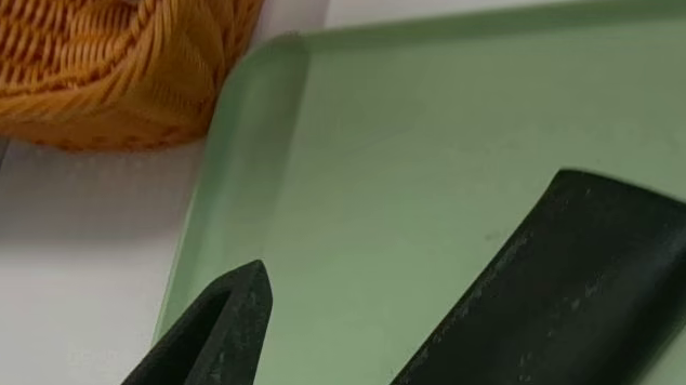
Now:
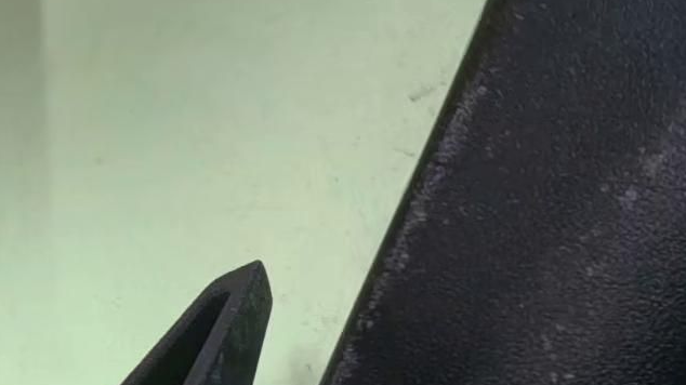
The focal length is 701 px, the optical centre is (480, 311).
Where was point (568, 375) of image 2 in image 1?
[530, 381]
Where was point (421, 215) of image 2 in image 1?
[479, 293]
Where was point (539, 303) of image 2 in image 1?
[525, 345]
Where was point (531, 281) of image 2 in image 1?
[524, 334]
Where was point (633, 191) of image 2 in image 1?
[578, 302]
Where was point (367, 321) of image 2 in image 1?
[438, 342]
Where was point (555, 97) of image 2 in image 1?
[556, 253]
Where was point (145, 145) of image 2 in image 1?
[332, 230]
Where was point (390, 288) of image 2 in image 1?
[454, 327]
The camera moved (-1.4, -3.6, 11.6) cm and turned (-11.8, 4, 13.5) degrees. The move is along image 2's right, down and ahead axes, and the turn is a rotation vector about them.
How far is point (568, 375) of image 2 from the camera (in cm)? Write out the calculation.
Same point in image 1: (530, 381)
Lens distortion: small
Corrected for the turn = (530, 381) rotated by (11.8, -4, -13.5) degrees = (479, 230)
Parallax in y = 230 − 375 = -145 px
Pixels from centre = 230 − 311 = -81 px
Depth = (focal length × move down − pixels from centre × move ahead) ÷ parallax = (701 × (-3.6) − (-81) × 11.6) ÷ (-145) = (-2523.6 − (-939.6)) ÷ (-145) = -1584 ÷ (-145) = 10.9 cm
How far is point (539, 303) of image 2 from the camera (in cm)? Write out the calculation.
Same point in image 1: (525, 345)
Lens distortion: small
Corrected for the turn = (525, 345) rotated by (11.8, -4, -13.5) degrees = (466, 195)
Parallax in y = 195 − 303 = -108 px
Pixels from centre = 195 − 311 = -116 px
Depth = (focal length × move down − pixels from centre × move ahead) ÷ parallax = (701 × (-3.6) − (-116) × 11.6) ÷ (-108) = (-2523.6 − (-1345.6)) ÷ (-108) = -1178 ÷ (-108) = 10.9 cm
